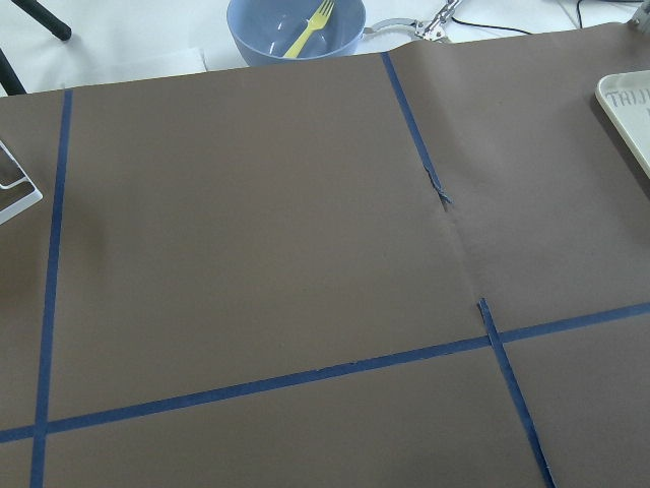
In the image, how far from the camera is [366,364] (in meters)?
0.423

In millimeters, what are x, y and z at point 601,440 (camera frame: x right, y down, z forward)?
(233, 164, 397)

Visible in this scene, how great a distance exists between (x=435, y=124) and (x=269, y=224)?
9.29 inches

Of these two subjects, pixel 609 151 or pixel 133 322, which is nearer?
pixel 133 322

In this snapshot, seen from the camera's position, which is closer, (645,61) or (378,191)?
(378,191)

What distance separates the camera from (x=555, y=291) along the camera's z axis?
0.463 m

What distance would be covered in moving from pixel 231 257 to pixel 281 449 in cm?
18.6

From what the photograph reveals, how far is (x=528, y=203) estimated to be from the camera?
0.512 metres

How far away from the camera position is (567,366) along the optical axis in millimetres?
427

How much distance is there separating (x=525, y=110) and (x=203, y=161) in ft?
1.283

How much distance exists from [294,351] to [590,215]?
34.8 centimetres

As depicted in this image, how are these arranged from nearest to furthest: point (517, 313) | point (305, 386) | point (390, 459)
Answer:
point (390, 459)
point (305, 386)
point (517, 313)

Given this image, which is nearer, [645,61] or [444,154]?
[444,154]

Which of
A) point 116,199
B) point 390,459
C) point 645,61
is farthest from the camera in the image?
point 645,61

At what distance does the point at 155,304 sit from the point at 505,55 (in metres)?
0.534

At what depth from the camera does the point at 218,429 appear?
393 millimetres

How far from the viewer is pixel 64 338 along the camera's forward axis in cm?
42.6

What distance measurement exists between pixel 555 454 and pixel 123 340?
15.15 inches

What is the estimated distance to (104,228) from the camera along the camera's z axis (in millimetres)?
482

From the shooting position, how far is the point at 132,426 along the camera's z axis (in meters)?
0.392

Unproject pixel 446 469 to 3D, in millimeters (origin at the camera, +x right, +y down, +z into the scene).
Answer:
(98, 180, 383)

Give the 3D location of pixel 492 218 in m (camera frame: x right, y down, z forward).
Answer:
(0.177, -0.030, 0.502)

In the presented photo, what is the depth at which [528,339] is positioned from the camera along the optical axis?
1.437 ft
